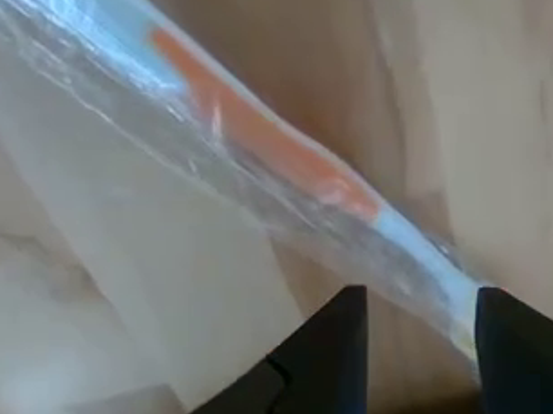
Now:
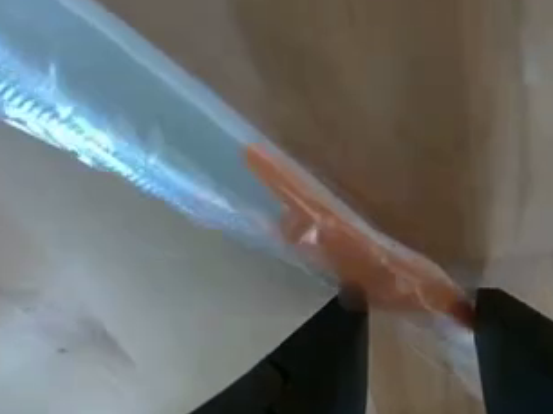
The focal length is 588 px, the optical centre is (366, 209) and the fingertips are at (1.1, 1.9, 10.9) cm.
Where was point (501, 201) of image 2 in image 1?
[383, 143]
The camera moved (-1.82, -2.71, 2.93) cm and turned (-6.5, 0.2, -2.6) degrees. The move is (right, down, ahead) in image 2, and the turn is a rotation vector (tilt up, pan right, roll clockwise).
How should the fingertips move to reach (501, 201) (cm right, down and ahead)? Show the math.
Same point in image 1: (383, 143)
Lens distortion: small
With the camera's turn undone = (383, 143) rotated by (6.5, -0.2, 2.6) degrees = (386, 75)
Parallax in y = 75 − 201 = -126 px
Pixels from centre = 75 − 209 = -134 px
Depth = (focal length × move down − pixels from centre × move ahead) ÷ parallax = (588 × (-2.71) − (-134) × 2.93) ÷ (-126) = (-1593.48 − (-392.62)) ÷ (-126) = -1200.86 ÷ (-126) = 9.5 cm
Right of the camera = (x − centre x) × depth ÷ focal length = (501 − 366) × 9.5 ÷ 588 = 2.2 cm
Down from the camera = (y − centre y) × depth ÷ focal length = (201 − 209) × 9.5 ÷ 588 = -0.1 cm
From the fingertips = (right, down, depth) − fingertips = (2.2, -0.1, 9.5) − (1.1, 1.9, 10.9) = (1.1, -2.0, -1.4) cm
Would closing now pinch that exact spot? no
